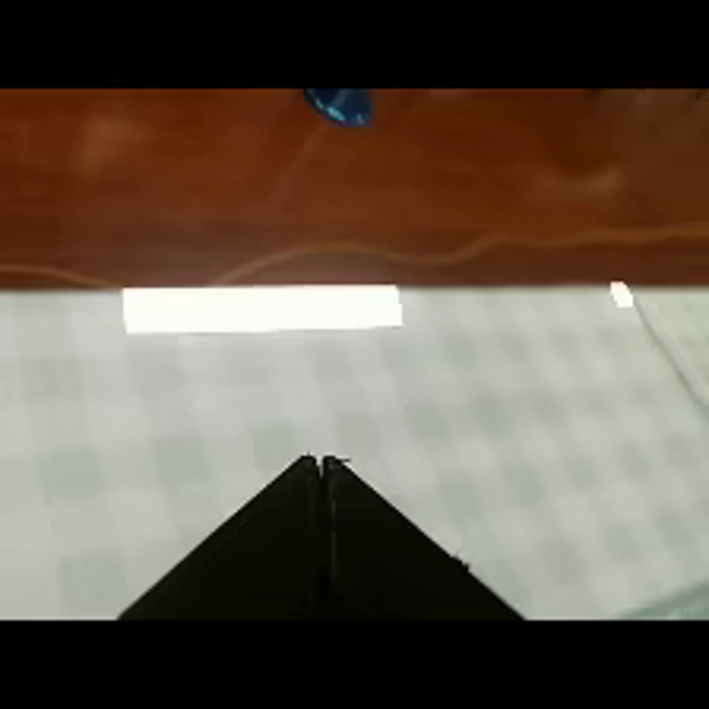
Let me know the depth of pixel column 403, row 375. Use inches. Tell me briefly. From the viewpoint of this photo, pixel column 403, row 375 is 26 in away.
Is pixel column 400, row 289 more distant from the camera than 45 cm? yes
